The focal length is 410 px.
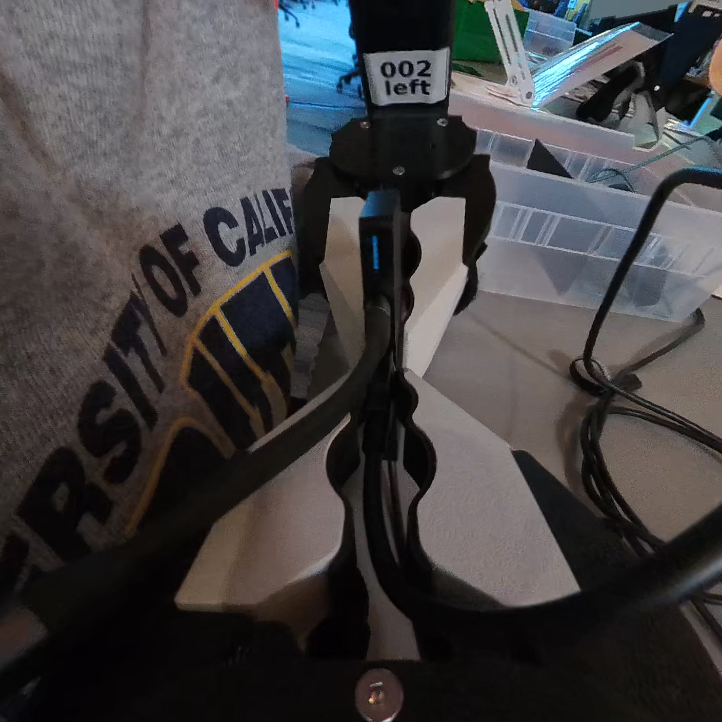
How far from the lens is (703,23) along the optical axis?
215.3 centimetres

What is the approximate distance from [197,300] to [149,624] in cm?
9.9

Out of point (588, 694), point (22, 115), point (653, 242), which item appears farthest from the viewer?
point (653, 242)

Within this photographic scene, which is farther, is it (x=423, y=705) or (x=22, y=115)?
(x=22, y=115)

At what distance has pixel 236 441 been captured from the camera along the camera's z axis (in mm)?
151

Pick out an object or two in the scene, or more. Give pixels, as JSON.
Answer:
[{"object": "clear plastic bin", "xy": [609, 236]}]

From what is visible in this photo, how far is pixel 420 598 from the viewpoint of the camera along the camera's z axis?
7.0 centimetres

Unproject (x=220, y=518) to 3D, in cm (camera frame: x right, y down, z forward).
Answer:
(-2.7, 3.1, 7.8)

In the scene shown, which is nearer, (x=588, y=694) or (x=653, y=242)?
(x=588, y=694)

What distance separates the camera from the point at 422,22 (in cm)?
19.1

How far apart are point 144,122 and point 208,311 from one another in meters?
0.05

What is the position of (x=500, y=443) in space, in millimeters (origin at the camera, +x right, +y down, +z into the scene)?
(34, 21, 95)

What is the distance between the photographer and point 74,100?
95mm

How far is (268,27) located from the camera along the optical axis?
0.18m

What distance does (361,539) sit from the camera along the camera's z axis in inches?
7.15

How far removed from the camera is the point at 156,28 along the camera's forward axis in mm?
126

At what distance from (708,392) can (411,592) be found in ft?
1.20

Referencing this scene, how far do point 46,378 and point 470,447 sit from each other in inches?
3.49
